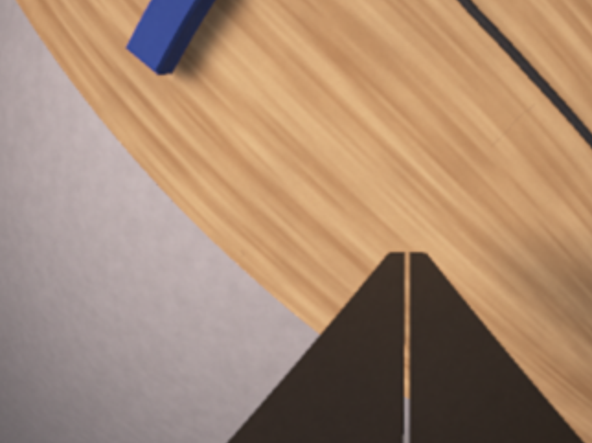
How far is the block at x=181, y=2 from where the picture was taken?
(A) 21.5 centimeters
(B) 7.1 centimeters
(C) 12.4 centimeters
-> C
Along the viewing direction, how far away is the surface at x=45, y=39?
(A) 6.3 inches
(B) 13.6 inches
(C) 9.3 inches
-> A
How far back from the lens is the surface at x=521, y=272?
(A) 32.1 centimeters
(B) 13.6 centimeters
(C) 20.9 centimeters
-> B
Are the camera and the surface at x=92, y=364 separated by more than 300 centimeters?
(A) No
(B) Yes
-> A
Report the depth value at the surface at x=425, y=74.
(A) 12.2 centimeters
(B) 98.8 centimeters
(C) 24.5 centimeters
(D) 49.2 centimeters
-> A
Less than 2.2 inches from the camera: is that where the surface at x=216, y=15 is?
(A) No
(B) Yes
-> A
